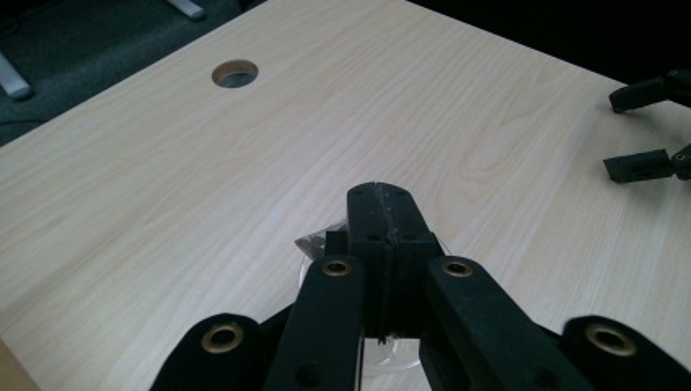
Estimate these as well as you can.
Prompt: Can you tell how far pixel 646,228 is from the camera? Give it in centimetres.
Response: 28.0

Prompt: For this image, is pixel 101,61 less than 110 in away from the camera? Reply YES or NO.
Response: YES

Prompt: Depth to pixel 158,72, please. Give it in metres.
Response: 0.384

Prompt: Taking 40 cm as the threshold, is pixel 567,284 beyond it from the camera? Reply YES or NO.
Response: NO

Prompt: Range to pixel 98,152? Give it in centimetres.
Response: 31.8

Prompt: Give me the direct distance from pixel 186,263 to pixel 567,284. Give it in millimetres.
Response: 276

